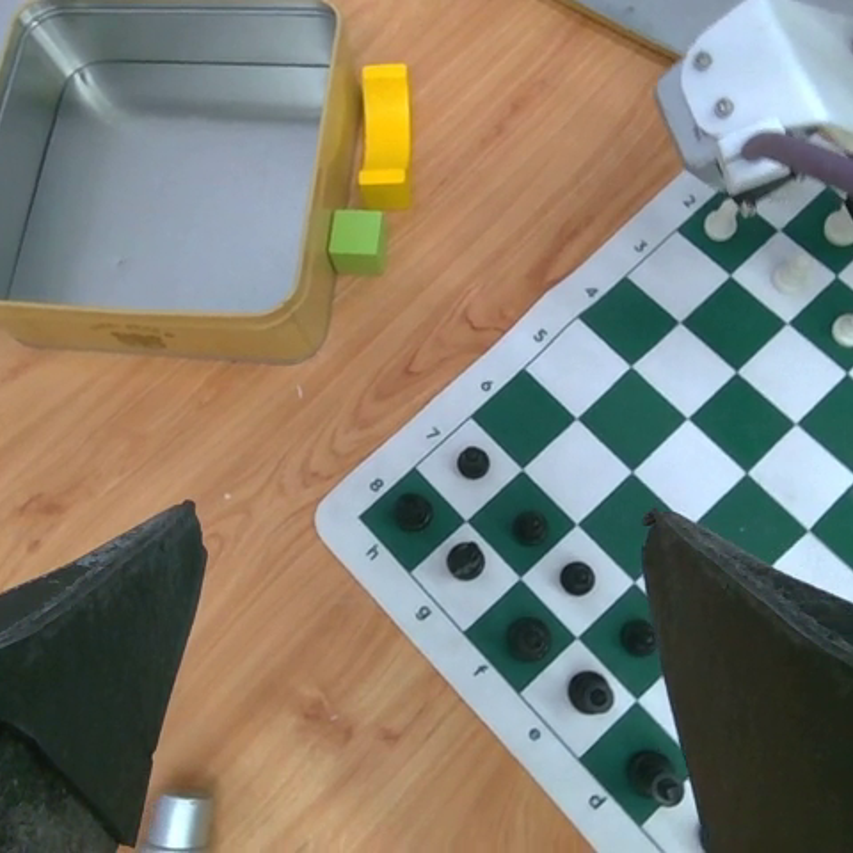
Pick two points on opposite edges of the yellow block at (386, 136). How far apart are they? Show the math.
True span ≈ 8.0 cm
Opposite edges: (384, 209), (389, 65)
Span in the image = √((389 - 384)² + (209 - 65)²) = 144 px
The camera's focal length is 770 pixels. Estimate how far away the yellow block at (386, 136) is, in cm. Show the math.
Distance = focal length · true span / span in the image = 770 · 8.0 / 144 = 42.8 cm
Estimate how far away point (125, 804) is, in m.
0.111
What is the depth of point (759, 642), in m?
0.099
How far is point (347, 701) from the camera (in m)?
0.354
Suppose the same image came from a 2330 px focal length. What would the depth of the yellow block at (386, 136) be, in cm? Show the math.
Distance = focal length · true span / span in the image = 2330 · 8.0 / 144 = 129.4 cm
